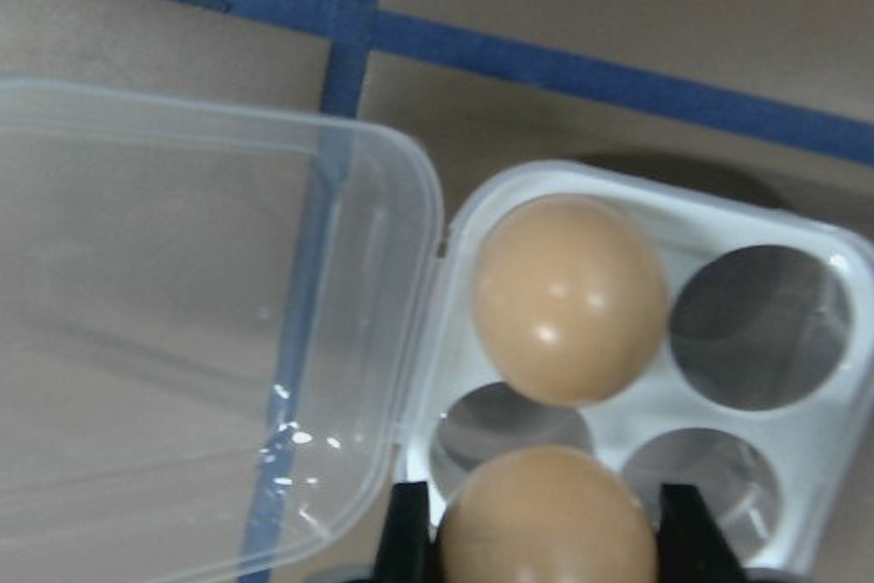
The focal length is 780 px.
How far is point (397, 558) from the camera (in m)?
0.123
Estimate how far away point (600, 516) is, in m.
0.131
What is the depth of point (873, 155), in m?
0.212
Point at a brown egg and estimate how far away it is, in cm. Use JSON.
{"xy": [547, 556], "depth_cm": 12.6}
